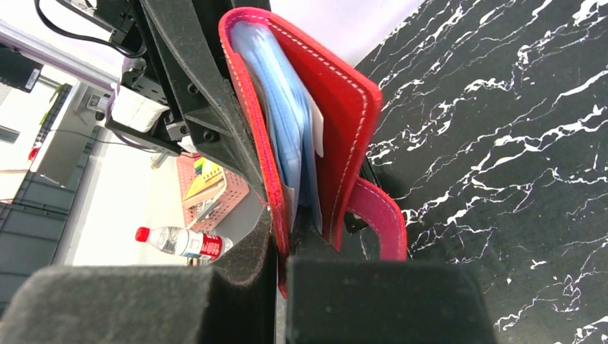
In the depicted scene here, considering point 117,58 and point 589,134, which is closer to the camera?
point 589,134

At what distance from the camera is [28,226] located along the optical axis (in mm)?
1820

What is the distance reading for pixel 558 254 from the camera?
32.9 centimetres

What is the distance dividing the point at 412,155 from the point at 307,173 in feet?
1.41

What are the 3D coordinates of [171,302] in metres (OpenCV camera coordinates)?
(-0.013, 0.013, 0.031)

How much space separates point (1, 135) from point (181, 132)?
2775 millimetres

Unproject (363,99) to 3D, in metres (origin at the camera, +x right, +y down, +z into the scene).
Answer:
(0.017, -0.022, 0.089)

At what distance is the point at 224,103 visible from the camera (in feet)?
0.47

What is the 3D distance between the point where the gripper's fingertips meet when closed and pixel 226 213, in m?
0.75

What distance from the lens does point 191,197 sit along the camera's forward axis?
0.87 m

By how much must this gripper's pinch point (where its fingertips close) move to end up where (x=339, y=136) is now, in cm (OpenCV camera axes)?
(2.0, -3.1, -4.4)

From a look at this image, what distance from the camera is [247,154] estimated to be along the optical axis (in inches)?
5.89

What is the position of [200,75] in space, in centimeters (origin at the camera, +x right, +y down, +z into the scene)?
(-4.9, -4.6, 14.4)

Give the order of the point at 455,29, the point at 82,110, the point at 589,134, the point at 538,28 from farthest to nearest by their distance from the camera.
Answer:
the point at 82,110, the point at 455,29, the point at 538,28, the point at 589,134

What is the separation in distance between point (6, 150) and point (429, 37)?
2.70 metres

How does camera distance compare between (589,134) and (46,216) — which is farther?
(46,216)

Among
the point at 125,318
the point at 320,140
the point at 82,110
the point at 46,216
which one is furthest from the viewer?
the point at 46,216

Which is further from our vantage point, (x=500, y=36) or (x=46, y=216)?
(x=46, y=216)

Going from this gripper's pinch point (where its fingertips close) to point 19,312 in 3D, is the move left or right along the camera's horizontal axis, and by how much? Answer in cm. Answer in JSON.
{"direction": "left", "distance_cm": 2.0}

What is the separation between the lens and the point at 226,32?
0.11 metres

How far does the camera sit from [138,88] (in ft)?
0.98

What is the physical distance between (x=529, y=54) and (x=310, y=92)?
462mm

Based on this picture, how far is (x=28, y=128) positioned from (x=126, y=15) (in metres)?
2.79

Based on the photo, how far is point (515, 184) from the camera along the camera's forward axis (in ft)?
1.25

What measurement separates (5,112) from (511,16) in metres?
3.03

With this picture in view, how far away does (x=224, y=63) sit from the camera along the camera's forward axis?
0.15 metres

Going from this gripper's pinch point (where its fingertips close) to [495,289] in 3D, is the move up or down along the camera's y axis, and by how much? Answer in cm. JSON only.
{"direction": "down", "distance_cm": 11.6}
